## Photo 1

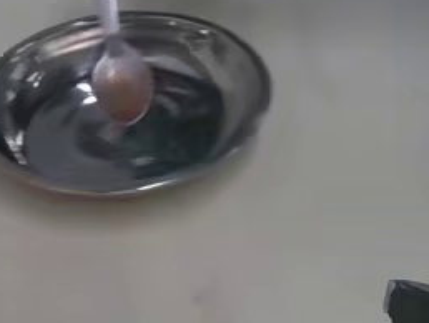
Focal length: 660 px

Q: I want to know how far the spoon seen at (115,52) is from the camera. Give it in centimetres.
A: 33
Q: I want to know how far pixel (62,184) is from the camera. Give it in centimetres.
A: 27
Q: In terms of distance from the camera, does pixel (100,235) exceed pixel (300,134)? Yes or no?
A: no
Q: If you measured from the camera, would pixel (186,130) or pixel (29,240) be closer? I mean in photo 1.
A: pixel (29,240)
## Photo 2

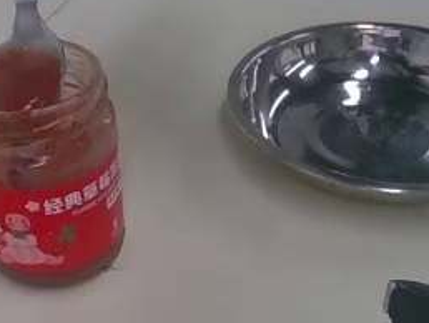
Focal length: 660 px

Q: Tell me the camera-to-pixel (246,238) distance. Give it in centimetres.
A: 28
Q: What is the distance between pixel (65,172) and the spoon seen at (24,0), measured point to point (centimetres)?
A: 6
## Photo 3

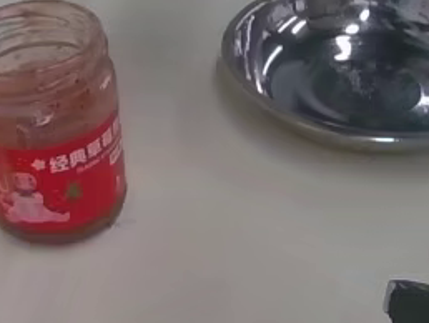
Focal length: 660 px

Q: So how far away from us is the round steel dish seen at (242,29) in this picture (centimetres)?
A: 34
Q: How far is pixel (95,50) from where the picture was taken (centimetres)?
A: 23
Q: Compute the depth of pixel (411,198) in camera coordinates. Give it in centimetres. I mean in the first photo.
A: 28
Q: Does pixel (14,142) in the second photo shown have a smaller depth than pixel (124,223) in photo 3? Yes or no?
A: yes
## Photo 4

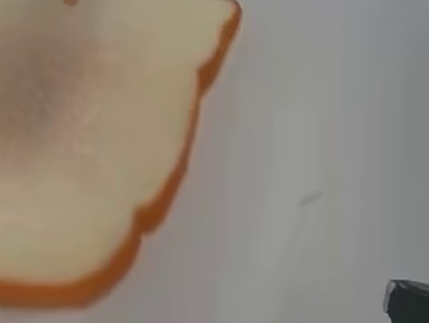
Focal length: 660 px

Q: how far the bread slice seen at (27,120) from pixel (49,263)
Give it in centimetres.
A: 6
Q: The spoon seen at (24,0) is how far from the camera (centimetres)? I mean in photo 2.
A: 23
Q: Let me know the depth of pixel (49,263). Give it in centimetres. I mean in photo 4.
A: 17
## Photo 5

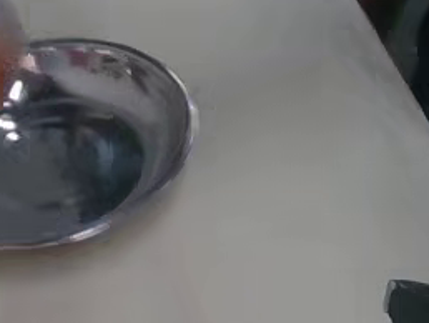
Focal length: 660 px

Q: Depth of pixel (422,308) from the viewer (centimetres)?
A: 9
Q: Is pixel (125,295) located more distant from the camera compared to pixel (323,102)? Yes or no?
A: no
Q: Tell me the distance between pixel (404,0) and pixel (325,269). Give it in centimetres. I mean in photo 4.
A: 13
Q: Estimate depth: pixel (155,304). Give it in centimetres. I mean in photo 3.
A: 24
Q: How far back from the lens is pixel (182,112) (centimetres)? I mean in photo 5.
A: 30
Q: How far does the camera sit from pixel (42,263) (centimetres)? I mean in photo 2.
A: 24
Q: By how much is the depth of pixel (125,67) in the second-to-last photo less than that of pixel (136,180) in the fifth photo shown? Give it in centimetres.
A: 7
